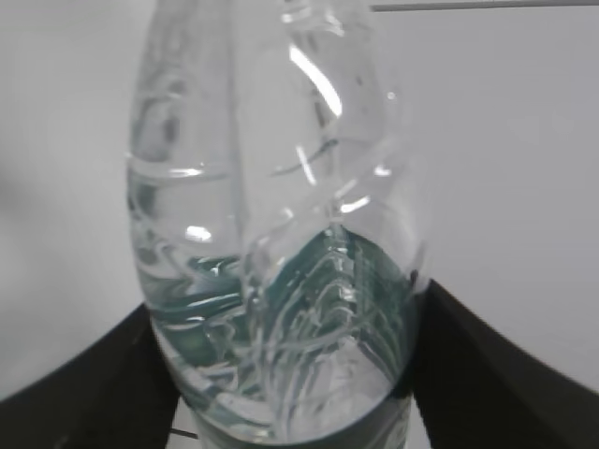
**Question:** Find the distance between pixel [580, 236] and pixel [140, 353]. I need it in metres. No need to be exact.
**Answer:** 0.31 meters

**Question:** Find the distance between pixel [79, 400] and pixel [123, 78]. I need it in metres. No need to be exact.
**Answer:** 0.26 meters

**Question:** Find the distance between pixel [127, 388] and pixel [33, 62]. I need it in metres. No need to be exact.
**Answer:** 0.21 meters

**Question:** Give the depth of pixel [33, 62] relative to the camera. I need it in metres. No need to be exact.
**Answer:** 0.23 meters

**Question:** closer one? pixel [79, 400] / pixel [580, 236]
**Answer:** pixel [79, 400]

